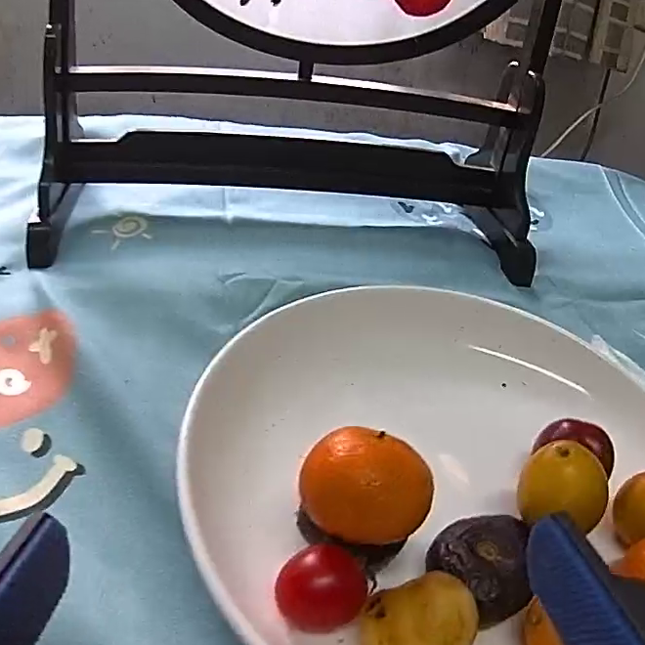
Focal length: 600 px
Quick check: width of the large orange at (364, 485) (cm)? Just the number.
4.4

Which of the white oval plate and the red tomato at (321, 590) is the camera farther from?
white oval plate

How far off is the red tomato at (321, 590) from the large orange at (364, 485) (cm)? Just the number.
3.9

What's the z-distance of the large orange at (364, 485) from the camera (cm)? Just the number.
18.3

